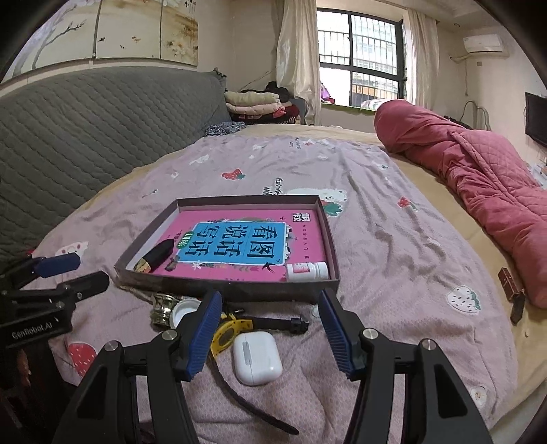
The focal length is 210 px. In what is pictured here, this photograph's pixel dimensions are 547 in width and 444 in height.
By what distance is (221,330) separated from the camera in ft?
0.615

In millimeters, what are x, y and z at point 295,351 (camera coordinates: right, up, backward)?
(24, -113, -189)

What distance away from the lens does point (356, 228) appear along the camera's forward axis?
0.360 metres

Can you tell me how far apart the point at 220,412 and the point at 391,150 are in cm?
118.4

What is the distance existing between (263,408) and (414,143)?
1.085 m

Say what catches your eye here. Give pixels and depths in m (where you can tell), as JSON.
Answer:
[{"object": "small white bottle", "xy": [307, 272], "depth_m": 0.230}, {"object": "dark shallow box", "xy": [219, 289]}, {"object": "white cap", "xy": [180, 311]}, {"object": "white earbud case", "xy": [257, 359], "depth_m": 0.172}, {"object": "red rolled quilt", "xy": [479, 178]}]

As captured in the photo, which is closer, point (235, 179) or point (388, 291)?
point (388, 291)

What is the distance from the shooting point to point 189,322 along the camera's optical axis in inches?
3.36

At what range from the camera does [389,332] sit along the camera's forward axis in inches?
7.11

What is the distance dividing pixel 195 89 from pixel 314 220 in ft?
4.734

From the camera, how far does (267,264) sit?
28.3 centimetres

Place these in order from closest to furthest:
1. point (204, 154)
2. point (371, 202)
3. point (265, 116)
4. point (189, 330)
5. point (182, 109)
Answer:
point (189, 330) → point (371, 202) → point (204, 154) → point (182, 109) → point (265, 116)

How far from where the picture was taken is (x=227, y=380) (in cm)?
16.0

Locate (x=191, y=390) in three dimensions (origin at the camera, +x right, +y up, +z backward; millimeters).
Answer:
(-75, -142, -148)

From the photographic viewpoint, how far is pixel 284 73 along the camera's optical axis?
2.049 m

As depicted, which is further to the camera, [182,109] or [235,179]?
[182,109]

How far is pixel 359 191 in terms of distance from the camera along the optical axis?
1.540 ft

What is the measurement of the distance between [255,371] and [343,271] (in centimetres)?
17.4
